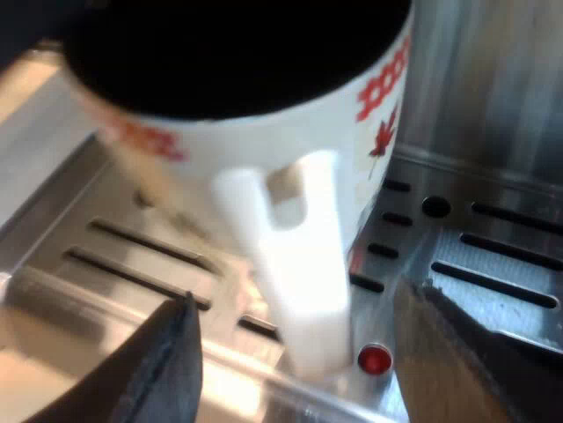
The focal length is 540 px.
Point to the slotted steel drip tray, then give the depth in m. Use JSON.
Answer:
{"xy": [492, 264], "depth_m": 0.206}

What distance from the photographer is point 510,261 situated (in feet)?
0.68

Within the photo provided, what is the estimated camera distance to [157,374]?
0.10 metres

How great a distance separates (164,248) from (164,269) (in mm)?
11

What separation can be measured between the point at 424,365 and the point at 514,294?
104 mm

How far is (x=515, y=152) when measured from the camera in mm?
224

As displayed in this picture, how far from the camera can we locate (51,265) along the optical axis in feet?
0.71

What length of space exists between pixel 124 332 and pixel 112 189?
2.87 inches

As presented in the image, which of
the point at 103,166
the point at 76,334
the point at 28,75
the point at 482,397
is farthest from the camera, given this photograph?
the point at 28,75

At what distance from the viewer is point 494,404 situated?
0.08 m

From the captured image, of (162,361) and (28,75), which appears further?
(28,75)

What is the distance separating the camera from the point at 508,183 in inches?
8.99

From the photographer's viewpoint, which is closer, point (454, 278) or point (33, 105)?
point (454, 278)

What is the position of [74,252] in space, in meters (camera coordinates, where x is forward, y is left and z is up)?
(0.221, 0.088, -0.013)

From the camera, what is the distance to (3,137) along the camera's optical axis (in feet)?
0.90

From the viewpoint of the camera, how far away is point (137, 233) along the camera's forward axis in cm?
22.4

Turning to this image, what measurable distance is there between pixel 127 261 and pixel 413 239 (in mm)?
115

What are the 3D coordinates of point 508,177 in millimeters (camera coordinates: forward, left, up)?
(231, -93, 18)
